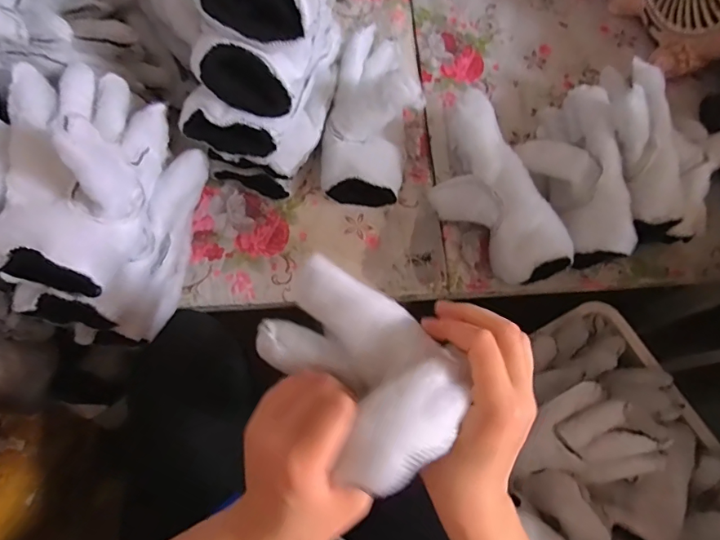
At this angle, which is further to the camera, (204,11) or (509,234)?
(509,234)

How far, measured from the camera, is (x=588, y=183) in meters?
0.539

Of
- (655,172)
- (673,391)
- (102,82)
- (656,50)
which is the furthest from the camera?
(656,50)

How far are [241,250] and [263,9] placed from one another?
276 mm

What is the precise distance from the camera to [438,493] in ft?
0.906

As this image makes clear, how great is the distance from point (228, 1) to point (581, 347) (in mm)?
574

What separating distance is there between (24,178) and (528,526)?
63.7 centimetres

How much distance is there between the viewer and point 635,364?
2.029 ft

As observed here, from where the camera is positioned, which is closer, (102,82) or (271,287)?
(102,82)

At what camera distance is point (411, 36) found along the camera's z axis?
709 mm

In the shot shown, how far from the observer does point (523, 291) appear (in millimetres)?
592

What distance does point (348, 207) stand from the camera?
2.009 feet

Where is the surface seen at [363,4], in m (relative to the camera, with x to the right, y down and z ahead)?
(0.006, -0.411, 0.717)

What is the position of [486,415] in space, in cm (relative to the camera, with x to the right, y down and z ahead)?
(7.1, 8.2, 26.2)

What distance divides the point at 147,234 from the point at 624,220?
0.512 meters

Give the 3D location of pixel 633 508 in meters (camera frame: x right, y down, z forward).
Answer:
(0.321, 0.281, 0.545)

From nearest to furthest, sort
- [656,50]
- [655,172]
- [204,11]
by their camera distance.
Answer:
[204,11]
[655,172]
[656,50]

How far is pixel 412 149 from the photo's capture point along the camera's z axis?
0.647m

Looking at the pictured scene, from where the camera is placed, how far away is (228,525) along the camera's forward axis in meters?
0.293

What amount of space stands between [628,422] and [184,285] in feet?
1.766

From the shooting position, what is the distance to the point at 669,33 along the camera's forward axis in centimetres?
66.3

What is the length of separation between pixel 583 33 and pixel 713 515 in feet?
2.254
